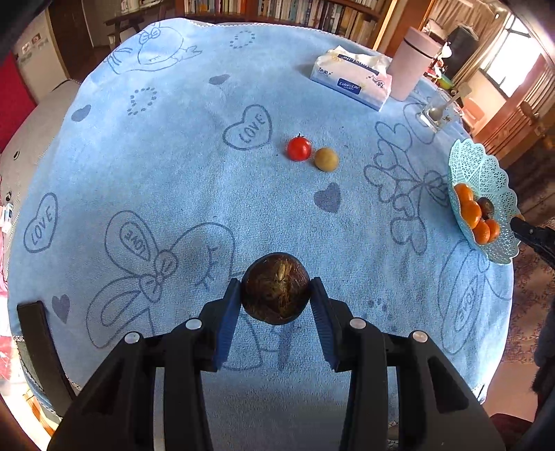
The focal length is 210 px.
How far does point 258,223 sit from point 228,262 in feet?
0.15

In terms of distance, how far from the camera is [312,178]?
0.22 meters

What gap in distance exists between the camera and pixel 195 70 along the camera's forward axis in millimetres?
265

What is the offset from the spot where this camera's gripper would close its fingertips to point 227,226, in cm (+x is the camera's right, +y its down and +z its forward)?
(-4.5, -3.7, 6.6)

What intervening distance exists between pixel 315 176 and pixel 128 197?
0.684 feet

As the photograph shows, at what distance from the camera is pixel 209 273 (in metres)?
0.18

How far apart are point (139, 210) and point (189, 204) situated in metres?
0.06

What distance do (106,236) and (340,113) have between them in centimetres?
33.3

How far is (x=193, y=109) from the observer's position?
23.6 cm

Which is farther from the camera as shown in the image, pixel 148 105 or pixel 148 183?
pixel 148 105

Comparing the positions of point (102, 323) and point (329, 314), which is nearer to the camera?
point (329, 314)

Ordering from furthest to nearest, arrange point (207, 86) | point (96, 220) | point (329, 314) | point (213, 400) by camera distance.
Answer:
point (207, 86), point (96, 220), point (213, 400), point (329, 314)

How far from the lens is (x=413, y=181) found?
241 mm

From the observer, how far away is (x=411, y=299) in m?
0.19

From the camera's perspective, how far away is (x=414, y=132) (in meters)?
0.28

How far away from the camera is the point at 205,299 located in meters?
0.17

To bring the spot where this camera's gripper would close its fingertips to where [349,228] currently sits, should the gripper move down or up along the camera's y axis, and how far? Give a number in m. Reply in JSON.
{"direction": "up", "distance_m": 0.035}

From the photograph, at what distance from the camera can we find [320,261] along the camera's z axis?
0.641 ft

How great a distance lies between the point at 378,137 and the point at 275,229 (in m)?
0.20

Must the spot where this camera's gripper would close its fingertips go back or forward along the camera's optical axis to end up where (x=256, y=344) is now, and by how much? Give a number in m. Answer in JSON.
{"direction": "forward", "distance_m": 0.032}

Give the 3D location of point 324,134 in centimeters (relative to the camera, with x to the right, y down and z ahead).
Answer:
(6.2, -11.9, 24.6)

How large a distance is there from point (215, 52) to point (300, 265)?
41.6 centimetres

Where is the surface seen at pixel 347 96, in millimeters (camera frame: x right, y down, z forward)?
(115, -211, 278)

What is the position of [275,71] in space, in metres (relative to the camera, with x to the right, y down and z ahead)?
(0.000, -0.256, 0.279)

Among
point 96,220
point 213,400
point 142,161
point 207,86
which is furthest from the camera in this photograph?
point 207,86

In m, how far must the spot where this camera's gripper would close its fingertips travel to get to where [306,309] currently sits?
0.07

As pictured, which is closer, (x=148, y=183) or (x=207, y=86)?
(x=148, y=183)
